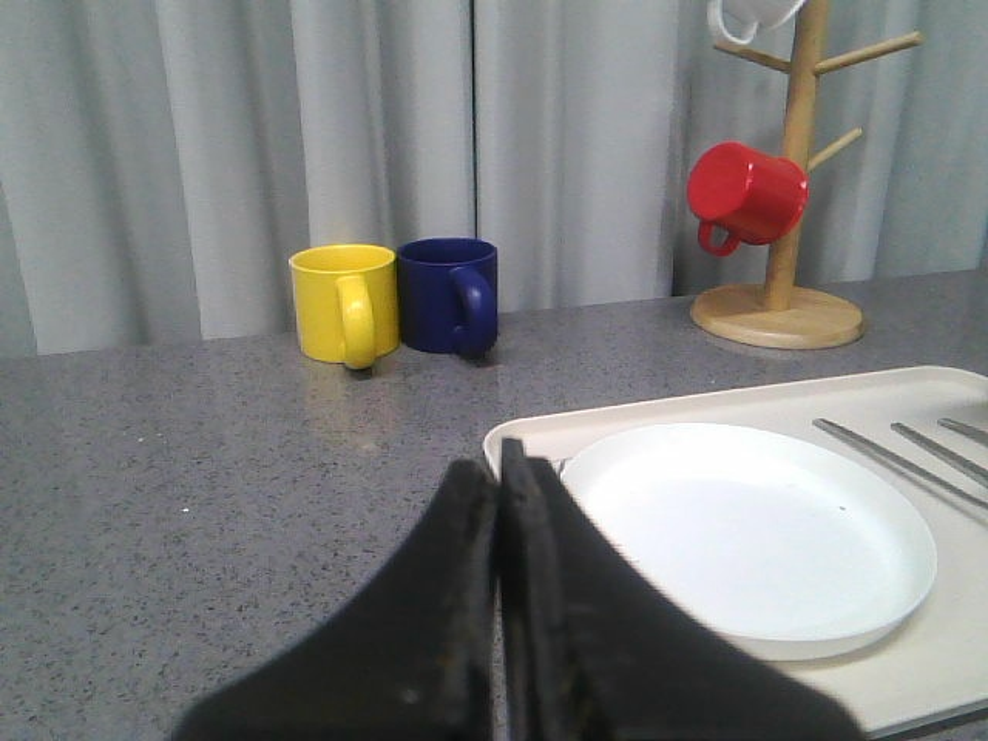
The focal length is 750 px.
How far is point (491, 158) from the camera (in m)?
0.680
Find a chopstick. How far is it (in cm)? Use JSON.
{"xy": [893, 462], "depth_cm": 47.1}
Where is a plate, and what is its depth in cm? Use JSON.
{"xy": [794, 551], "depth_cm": 39.1}
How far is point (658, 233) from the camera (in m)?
0.746
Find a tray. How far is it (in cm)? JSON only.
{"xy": [923, 675], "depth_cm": 31.7}
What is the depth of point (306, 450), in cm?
50.0
